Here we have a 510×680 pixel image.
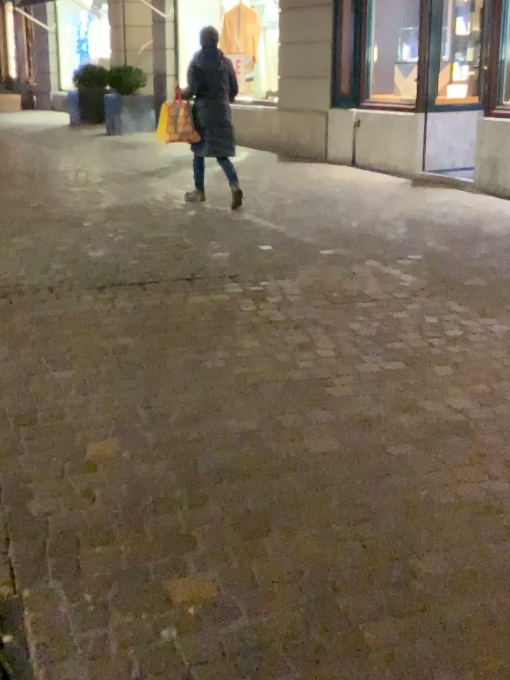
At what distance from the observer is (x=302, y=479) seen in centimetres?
285

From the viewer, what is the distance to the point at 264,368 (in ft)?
12.3

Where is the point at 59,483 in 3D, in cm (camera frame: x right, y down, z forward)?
(-60, 44, 281)

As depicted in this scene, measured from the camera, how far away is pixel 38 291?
15.6 ft

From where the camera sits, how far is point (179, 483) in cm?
281

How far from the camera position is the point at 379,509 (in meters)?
2.68

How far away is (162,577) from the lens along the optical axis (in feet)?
7.70

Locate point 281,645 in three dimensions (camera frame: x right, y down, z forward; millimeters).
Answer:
(57, 676, 2090)

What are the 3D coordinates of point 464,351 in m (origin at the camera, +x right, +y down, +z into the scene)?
(0.91, 0.05, 4.01)

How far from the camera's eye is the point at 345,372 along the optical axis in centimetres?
373

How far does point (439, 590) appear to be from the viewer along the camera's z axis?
231 cm

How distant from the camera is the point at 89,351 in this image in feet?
12.8
